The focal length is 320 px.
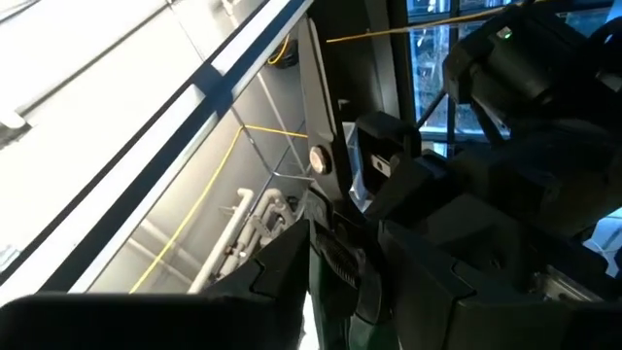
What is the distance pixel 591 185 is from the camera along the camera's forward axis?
0.13 m

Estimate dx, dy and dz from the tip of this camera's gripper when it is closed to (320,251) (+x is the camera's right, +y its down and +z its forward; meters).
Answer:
(-0.008, 0.008, 0.006)

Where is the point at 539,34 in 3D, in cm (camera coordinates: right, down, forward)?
(12.9, -8.2, 17.8)

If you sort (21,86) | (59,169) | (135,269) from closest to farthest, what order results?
(21,86) → (59,169) → (135,269)

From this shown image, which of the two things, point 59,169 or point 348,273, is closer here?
point 348,273

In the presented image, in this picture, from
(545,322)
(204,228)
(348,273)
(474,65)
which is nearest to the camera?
(545,322)

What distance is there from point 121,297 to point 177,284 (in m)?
3.38

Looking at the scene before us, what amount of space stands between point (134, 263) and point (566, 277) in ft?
9.92

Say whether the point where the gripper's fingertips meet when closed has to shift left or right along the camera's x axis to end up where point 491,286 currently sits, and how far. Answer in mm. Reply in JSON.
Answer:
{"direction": "right", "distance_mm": 25}

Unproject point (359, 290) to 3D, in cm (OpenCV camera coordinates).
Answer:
(1.6, 3.9, 10.9)

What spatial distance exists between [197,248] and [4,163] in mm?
1670

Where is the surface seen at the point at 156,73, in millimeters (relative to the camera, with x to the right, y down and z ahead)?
(-1216, -812, 2422)

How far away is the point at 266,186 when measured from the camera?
3769mm

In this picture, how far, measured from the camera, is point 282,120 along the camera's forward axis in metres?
3.79

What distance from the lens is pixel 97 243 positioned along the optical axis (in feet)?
4.18

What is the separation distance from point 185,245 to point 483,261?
321.2 cm

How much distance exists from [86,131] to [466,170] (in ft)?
8.30

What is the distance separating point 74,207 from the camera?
1266mm

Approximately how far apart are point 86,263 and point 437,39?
3.74 metres

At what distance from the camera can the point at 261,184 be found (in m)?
3.74

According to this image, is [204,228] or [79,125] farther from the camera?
[204,228]

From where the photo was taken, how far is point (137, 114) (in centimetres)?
233.9

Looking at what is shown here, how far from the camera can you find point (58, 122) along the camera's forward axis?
76.81 inches

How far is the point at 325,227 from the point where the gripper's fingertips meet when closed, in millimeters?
10

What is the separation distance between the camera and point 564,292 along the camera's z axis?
0.10 m

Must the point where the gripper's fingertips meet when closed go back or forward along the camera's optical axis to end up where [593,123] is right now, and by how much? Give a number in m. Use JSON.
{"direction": "forward", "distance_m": 0.039}
